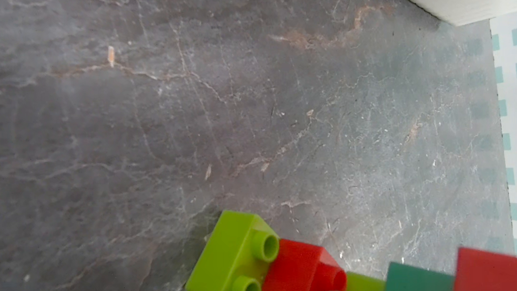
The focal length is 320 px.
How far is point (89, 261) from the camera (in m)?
0.095
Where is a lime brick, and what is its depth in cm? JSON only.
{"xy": [239, 253], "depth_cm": 11.0}
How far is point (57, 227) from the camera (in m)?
0.091
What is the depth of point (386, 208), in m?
0.228
